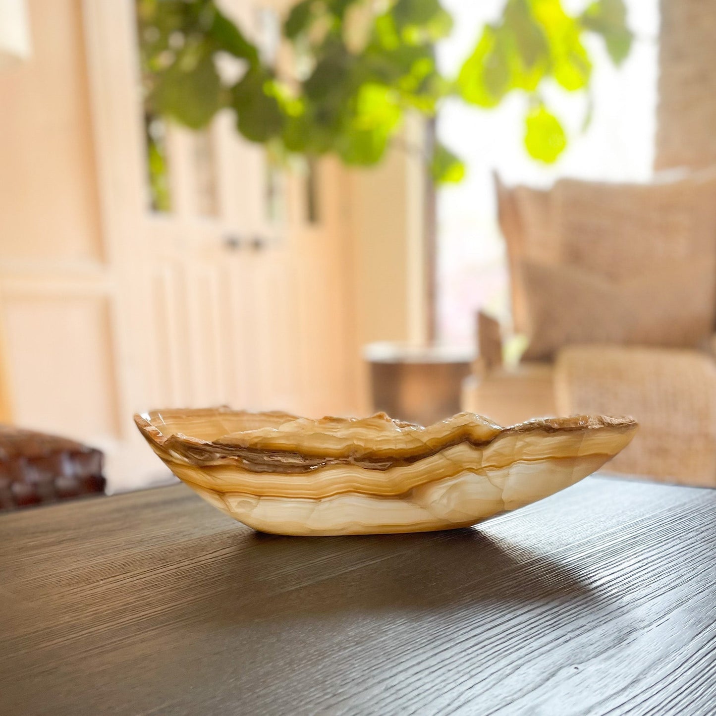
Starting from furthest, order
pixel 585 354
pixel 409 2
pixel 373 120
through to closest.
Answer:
pixel 373 120, pixel 409 2, pixel 585 354

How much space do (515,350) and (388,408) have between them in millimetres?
1385

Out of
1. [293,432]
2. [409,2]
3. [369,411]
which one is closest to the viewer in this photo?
[293,432]

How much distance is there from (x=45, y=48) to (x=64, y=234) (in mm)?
574

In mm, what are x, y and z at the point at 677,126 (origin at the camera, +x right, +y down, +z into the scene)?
(1118, -812, 2184)

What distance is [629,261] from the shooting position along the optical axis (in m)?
1.61

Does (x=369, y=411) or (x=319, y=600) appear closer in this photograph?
(x=319, y=600)

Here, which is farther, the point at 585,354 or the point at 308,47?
the point at 308,47

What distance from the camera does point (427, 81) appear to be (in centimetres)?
187

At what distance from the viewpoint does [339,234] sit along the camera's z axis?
325 centimetres

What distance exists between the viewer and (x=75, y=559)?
1.47ft

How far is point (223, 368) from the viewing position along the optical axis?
2.65 metres

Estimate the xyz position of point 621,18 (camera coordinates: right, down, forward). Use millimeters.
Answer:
(648, -836, 1532)

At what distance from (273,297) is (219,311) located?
0.34m

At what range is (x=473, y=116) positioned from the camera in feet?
9.54

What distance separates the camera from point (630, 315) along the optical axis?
154cm

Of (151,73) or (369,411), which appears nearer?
(151,73)

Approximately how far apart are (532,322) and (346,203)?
186cm

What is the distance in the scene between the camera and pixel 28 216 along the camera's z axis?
6.32ft

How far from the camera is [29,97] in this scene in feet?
6.28

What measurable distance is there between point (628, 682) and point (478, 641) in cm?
7

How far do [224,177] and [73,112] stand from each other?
69 cm

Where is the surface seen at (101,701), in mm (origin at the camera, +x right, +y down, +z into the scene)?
(-113, 151, 275)
